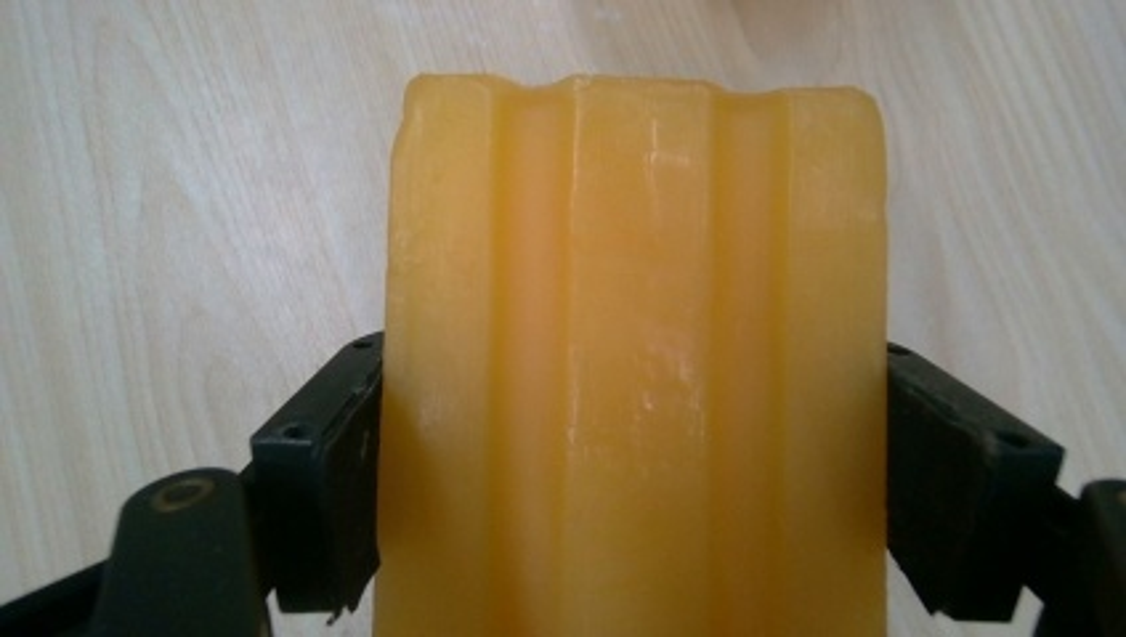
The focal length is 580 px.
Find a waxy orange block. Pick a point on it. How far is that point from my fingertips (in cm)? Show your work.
Where the fingertips would meet: pixel (607, 351), depth ≈ 11.2 cm
Waxy orange block: pixel (636, 356), depth ≈ 7.2 cm
Forward = object depth − fingertip depth = 7.2 − 11.2 = -4.0 cm
Right of the fingertips ≈ 0.0 cm
Down from the fingertips ≈ -0.2 cm
Straight-line distance = √(forward² + right² + down²) = √((-4.0)² + 0.0² + (-0.2)²) = 4.0 cm
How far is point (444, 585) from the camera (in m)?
0.07
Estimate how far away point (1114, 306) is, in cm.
15.5
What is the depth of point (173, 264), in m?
0.15
